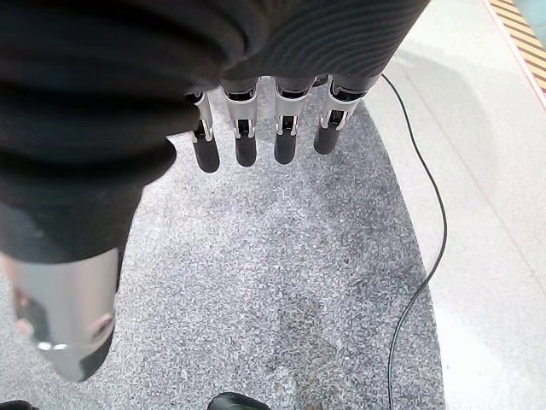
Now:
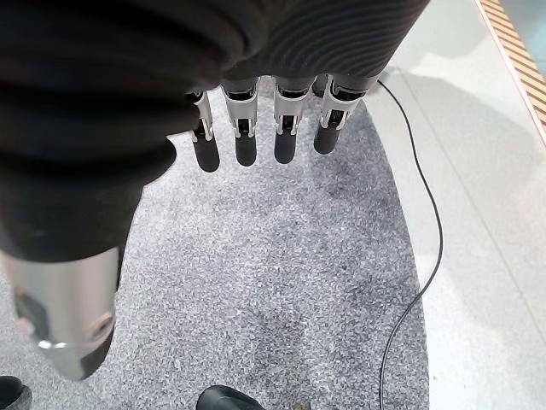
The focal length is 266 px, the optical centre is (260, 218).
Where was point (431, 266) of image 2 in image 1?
[436, 251]
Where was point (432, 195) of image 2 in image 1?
[433, 177]
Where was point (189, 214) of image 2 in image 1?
[184, 220]
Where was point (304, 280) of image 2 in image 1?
[306, 277]
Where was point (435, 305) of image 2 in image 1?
[443, 291]
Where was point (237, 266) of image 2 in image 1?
[236, 268]
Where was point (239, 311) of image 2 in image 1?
[242, 315]
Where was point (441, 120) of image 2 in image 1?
[436, 98]
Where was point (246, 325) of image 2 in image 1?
[251, 329]
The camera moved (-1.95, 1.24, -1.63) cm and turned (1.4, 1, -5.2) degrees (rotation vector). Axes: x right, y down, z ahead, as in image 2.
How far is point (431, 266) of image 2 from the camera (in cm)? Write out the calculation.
Same point in image 1: (436, 251)
Lens distortion: small
With the camera's turn undone = (436, 251) rotated by (-1.4, -1, 5.2) degrees = (426, 273)
Shift in y = 273 - 266 = 7 px, too small to triangulate
Depth ≈ 57.3 cm
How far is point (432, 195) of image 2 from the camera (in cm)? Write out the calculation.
Same point in image 1: (433, 177)
Lens distortion: small
With the camera's turn undone = (433, 177) rotated by (-1.4, -1, 5.2) degrees = (429, 199)
Shift in y = 199 - 195 = 4 px, too small to triangulate
Depth ≈ 65.5 cm
